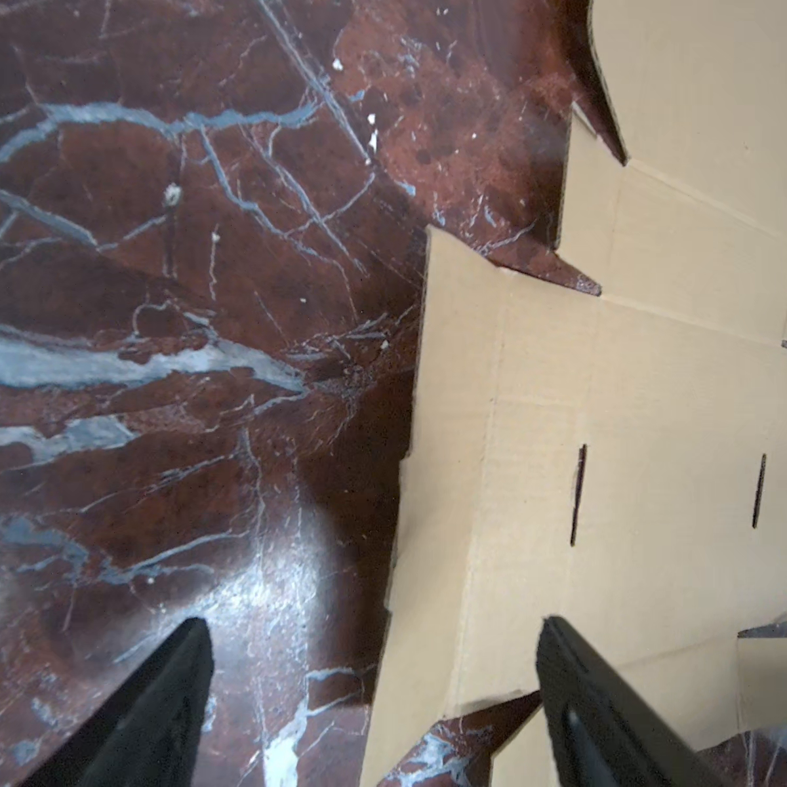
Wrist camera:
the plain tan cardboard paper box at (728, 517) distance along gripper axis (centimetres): 12
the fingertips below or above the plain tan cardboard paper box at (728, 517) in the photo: below
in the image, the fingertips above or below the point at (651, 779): above
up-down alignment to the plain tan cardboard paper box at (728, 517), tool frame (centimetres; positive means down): 7
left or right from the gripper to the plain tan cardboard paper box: right
